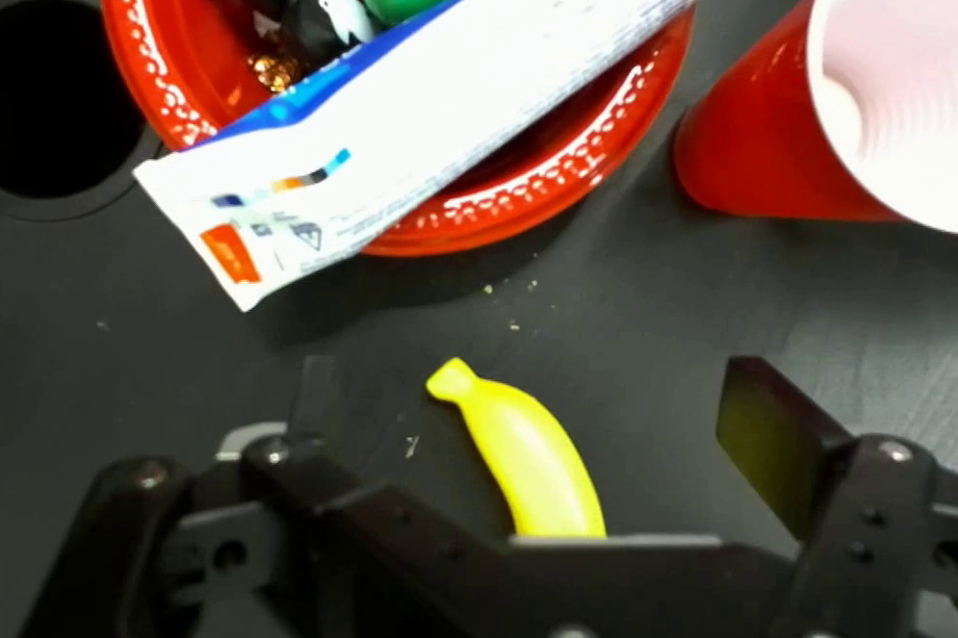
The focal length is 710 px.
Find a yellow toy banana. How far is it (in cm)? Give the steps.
Location: (533, 456)
Opposite edges: (489, 471), (562, 426)
Size in pixels = sqrt((562 - 489)^2 + (471 - 426)^2) = 86 px
Real size ≈ 2.9 cm
Distance from the camera = focal length * real size / size in pixels = 710 * 2.9 / 86 = 23.9 cm
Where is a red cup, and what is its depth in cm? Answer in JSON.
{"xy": [764, 148], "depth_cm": 19.2}
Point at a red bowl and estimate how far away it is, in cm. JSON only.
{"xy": [437, 230], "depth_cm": 20.7}
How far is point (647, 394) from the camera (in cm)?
25.5
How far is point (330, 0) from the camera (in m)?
0.213
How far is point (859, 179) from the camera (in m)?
0.161
